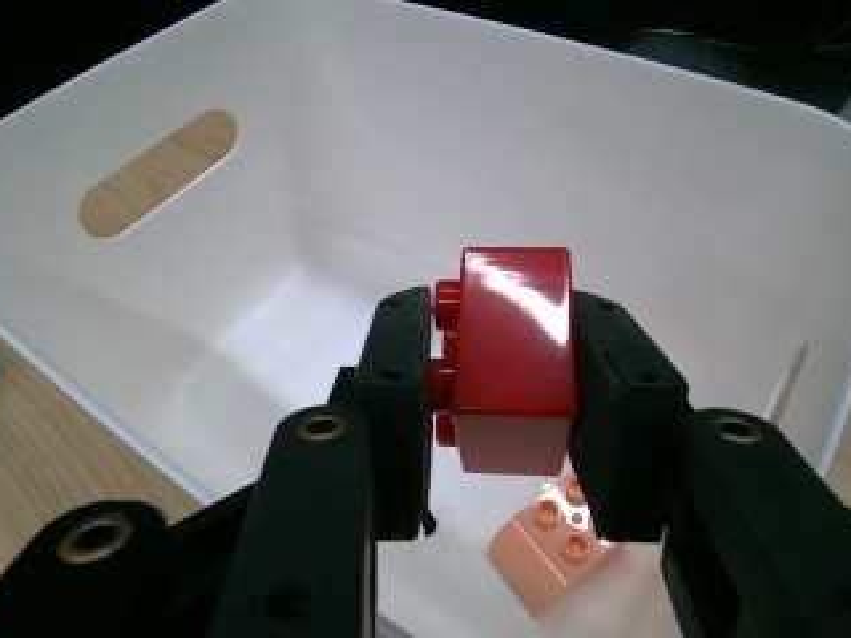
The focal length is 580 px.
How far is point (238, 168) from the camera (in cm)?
28.1
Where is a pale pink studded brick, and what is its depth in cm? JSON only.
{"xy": [543, 548], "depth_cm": 22.3}
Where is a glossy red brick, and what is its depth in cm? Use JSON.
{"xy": [506, 360], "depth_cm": 9.4}
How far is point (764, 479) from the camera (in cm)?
6.2
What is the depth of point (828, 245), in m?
0.173
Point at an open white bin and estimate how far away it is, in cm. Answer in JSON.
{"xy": [817, 200], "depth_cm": 17.6}
